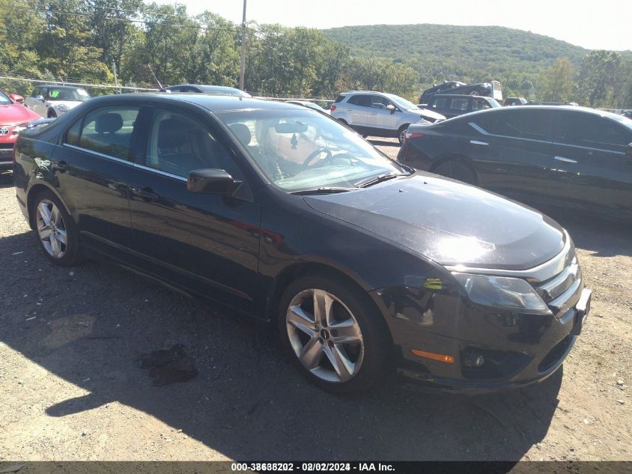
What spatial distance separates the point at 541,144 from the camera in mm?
6259

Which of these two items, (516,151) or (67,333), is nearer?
(67,333)

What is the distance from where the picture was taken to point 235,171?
10.1ft

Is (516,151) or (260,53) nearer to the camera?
(516,151)

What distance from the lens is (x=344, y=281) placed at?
8.53ft

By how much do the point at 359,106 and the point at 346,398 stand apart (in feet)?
49.1

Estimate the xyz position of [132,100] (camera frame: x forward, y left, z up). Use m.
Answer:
(3.86, 1.48, 1.10)

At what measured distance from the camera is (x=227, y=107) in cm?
355

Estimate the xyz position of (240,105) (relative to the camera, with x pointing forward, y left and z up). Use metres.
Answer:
(3.67, 0.58, 1.02)

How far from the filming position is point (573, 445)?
246cm

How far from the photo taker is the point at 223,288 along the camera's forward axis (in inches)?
125

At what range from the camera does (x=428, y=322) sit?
2.39 meters

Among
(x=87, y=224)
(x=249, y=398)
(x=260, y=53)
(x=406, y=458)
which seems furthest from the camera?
(x=260, y=53)

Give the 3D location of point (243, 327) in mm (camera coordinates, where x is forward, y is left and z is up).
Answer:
(3340, 506, -635)

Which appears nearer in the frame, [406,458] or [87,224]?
[406,458]

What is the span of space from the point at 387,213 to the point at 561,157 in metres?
4.35

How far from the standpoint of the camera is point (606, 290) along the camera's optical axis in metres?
4.34

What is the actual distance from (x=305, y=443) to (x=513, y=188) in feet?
16.7

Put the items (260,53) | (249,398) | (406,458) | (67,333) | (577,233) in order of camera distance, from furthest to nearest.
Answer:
1. (260,53)
2. (577,233)
3. (67,333)
4. (249,398)
5. (406,458)

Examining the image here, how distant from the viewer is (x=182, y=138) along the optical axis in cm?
346

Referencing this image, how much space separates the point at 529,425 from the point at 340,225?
150 centimetres

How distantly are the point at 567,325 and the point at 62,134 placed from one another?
4.27 meters

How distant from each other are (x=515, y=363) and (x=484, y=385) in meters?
0.19
